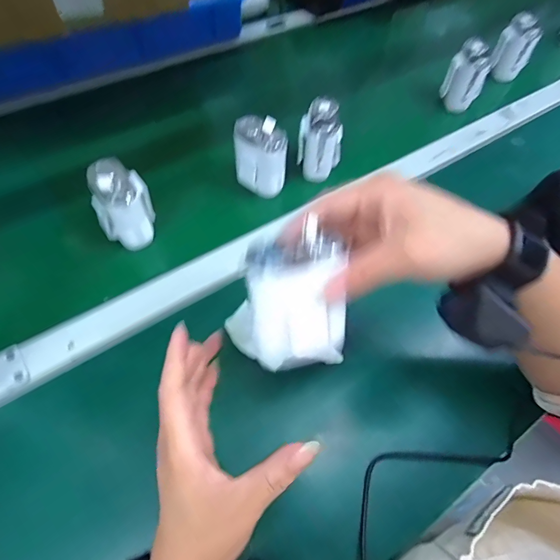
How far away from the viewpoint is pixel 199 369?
0.912 feet

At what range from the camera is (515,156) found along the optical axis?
23.22 inches

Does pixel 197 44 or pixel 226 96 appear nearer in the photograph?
pixel 197 44

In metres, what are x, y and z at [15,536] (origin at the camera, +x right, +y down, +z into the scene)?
(-0.213, 0.206, 0.289)

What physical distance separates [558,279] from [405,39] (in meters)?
0.93

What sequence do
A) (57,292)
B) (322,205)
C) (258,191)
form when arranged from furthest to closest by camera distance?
1. (57,292)
2. (258,191)
3. (322,205)

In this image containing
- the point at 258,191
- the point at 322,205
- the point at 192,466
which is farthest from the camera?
the point at 258,191

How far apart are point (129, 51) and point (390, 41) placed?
629mm

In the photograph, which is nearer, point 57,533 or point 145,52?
point 57,533

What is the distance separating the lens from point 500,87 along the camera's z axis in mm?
660

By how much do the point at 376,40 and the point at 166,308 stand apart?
0.84 metres

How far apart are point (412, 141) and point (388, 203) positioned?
58.4 centimetres

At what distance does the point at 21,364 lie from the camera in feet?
1.14

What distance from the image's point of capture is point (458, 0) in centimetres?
93.7

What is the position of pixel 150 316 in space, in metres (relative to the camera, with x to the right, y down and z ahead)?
(-0.145, 0.041, 0.403)

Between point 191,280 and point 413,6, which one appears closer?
point 191,280

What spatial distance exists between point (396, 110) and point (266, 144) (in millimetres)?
417

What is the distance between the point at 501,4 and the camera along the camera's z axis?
101.7cm

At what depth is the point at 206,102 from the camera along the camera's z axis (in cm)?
80.4

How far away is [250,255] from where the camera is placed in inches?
9.12

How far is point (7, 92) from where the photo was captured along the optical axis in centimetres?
57.9

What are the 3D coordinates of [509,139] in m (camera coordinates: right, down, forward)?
(0.371, -0.227, 0.581)

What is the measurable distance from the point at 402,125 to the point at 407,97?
0.170 feet
